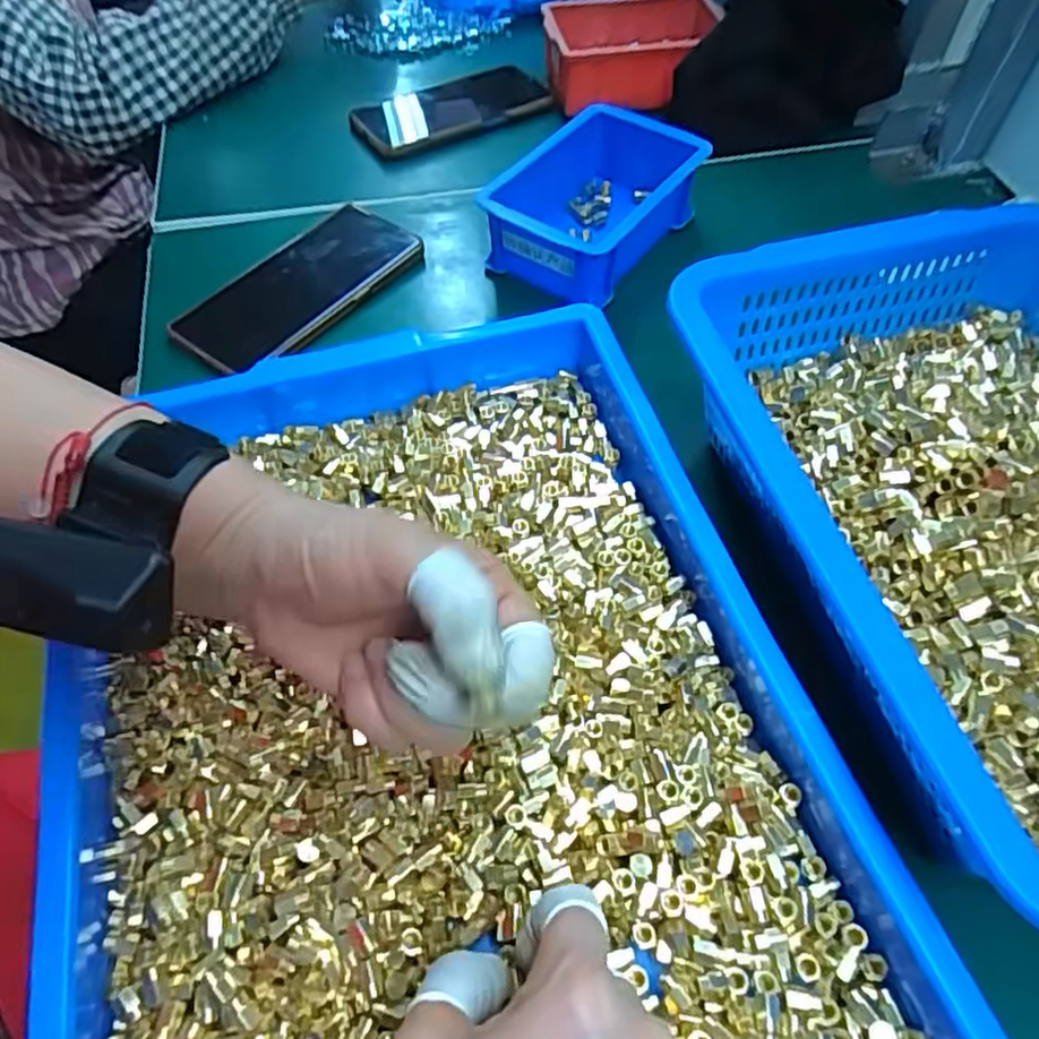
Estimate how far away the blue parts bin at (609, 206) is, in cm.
49.6
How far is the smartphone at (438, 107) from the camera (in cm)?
63.1
